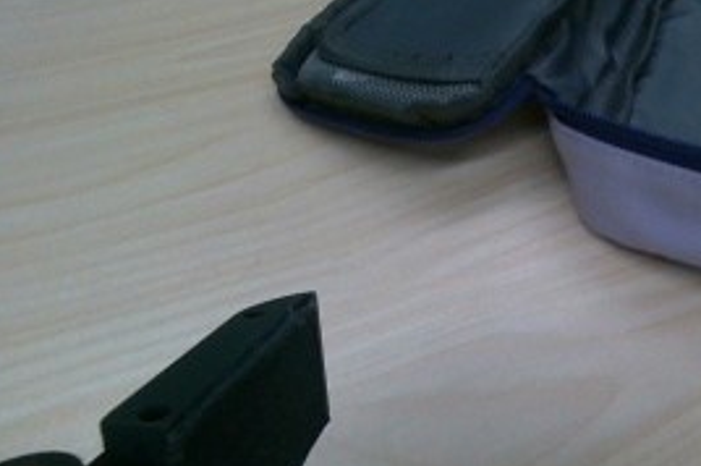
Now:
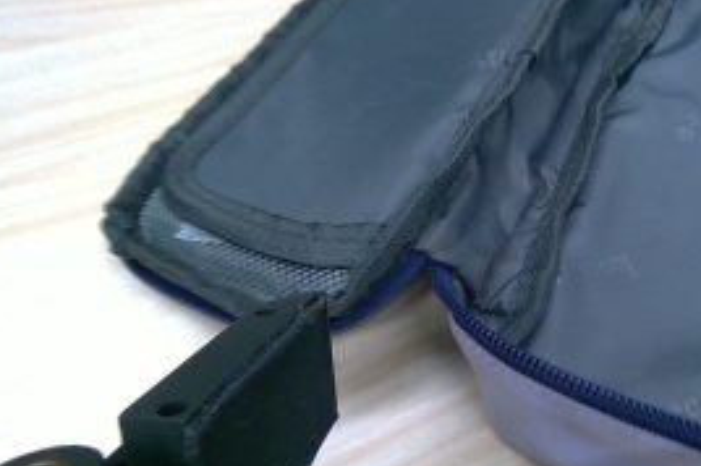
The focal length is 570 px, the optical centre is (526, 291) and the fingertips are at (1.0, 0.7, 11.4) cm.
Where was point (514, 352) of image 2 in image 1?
[611, 132]
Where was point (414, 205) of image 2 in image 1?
[527, 37]
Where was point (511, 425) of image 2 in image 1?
[603, 206]
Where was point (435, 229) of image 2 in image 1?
[541, 61]
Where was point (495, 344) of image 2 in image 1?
[596, 128]
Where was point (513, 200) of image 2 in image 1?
[594, 64]
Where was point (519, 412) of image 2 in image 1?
[611, 189]
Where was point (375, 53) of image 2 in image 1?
out of view
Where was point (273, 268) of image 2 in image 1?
[416, 88]
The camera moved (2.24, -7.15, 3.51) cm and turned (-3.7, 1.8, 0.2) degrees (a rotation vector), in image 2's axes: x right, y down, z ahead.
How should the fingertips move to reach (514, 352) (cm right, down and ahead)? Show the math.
Match in image 1: (611, 132)
Lens distortion: small
Without the rotation = (611, 132) rotated by (3.7, -1.8, -0.2) degrees = (594, 92)
Parallax in y = 92 − 352 = -260 px
Pixels from centre = 92 − 291 = -199 px
Depth = (focal length × move down − pixels from centre × move ahead) / parallax = (570 × (-7.15) − (-199) × 3.51) / (-260) = (-4075.5 − (-698.49)) / (-260) = -3377.01 / (-260) = 13.0 cm
Right of the camera = (x − centre x) × depth / focal length = (514 − 526) × 13.0 / 570 = -0.3 cm
Down from the camera = (y − centre y) × depth / focal length = (352 − 291) × 13.0 / 570 = 1.4 cm
Offset = (right, down, depth) − fingertips = (-0.3, 1.4, 13.0) − (1.0, 0.7, 11.4) = (-1.3, 0.7, 1.6) cm
Between the fingers? maybe
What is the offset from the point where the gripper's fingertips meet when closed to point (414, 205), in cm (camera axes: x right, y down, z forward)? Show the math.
Match in image 1: (527, 37)
Lens distortion: small
Without the rotation = (527, 37) rotated by (3.7, -1.8, -0.2) degrees = (508, -9)
Parallax in y = -9 − 205 = -214 px
Pixels from centre = -9 − 291 = -300 px
Depth = (focal length × move down − pixels from centre × move ahead) / parallax = (570 × (-7.15) − (-300) × 3.51) / (-214) = (-4075.5 − (-1053)) / (-214) = -3022.5 / (-214) = 14.1 cm
Right of the camera = (x − centre x) × depth / focal length = (414 − 526) × 14.1 / 570 = -2.8 cm
Down from the camera = (y − centre y) × depth / focal length = (205 − 291) × 14.1 / 570 = -2.1 cm
Offset = (right, down, depth) − fingertips = (-2.8, -2.1, 14.1) − (1.0, 0.7, 11.4) = (-3.8, -2.8, 2.7) cm
Between the fingers? no
